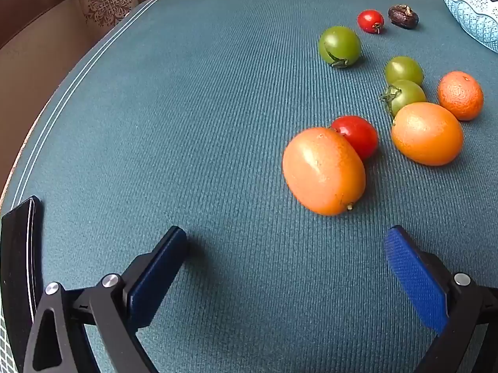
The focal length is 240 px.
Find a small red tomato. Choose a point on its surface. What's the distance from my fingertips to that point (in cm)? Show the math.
Where the fingertips would meet: at (283, 224), depth ≈ 13.1 cm
Small red tomato: at (356, 129), depth ≈ 12.2 cm
Forward = object depth - fingertip depth = 12.2 - 13.1 = -0.9 cm
Right of the fingertips ≈ 3.8 cm
Down from the fingertips ≈ -5.1 cm
Distance = √(forward² + right² + down²) = √((-0.9)² + 3.8² + (-5.1)²) = 6.4 cm
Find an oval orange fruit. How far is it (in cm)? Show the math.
Pixel: (322, 170)
Opposite edges: (296, 135), (350, 207)
Span in the image = √((350 - 296)² + (207 - 135)²) = 90 px
True span ≈ 4.0 cm
Distance = focal length · true span / span in the image = 240 · 4.0 / 90 = 10.7 cm
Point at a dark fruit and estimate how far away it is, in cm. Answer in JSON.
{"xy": [401, 15], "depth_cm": 22.9}
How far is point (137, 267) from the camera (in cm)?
7.2
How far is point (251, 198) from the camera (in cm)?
12.6
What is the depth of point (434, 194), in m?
0.123
